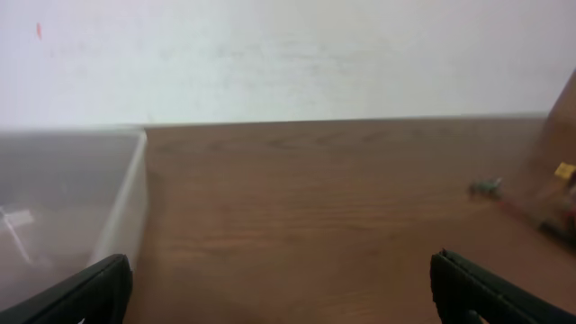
pixel x=349, y=303 distance from viewpoint (meters): 0.28
pixel x=484, y=50 distance from viewpoint (meters): 0.70
pixel x=328, y=58 distance from viewpoint (meters): 0.61
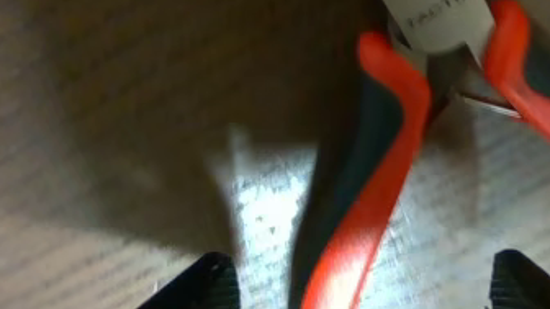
pixel x=385, y=175 distance from viewpoint (meters): 0.08
pixel x=267, y=272 distance from viewpoint (meters): 0.11
pixel x=421, y=216 distance from viewpoint (meters): 0.10
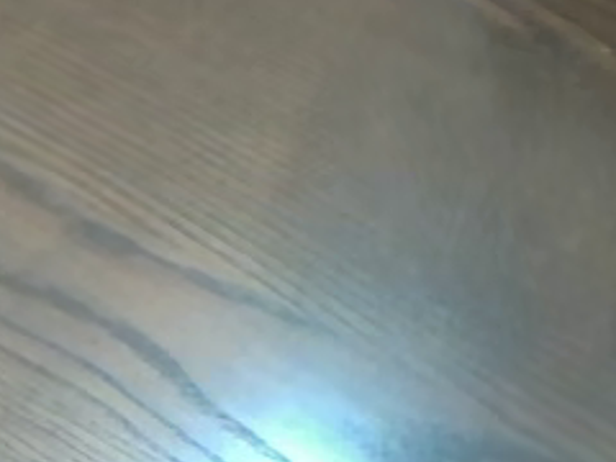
pixel x=296, y=252 distance from viewpoint (meters): 0.44
pixel x=422, y=450 distance from viewpoint (meters): 0.42
pixel x=583, y=201 distance from viewpoint (meters): 0.41
